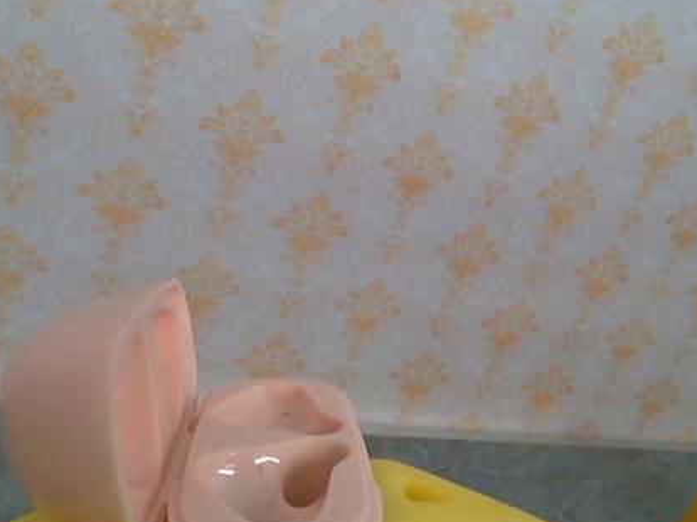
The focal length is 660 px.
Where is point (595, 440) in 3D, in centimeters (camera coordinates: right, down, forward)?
(24.9, 18.2, 70.7)

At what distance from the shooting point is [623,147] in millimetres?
572

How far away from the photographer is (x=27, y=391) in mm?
60

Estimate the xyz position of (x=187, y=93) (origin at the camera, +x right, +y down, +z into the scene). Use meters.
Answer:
(-0.108, -0.112, 0.432)

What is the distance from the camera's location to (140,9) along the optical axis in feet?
1.313

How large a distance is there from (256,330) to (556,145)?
28.2cm

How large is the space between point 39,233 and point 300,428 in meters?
0.411

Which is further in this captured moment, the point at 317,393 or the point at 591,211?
the point at 591,211

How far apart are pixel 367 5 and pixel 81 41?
0.190 metres

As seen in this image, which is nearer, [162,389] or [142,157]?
[162,389]

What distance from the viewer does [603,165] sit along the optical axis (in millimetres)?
573

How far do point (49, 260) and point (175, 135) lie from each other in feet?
0.415

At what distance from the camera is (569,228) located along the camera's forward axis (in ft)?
1.937

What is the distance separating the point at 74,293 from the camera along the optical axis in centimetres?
46.5

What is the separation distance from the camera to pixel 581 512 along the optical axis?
0.563 m

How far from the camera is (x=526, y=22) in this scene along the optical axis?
19.41 inches

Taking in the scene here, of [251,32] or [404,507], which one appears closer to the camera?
[404,507]

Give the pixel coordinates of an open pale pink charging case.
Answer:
(276, 512)
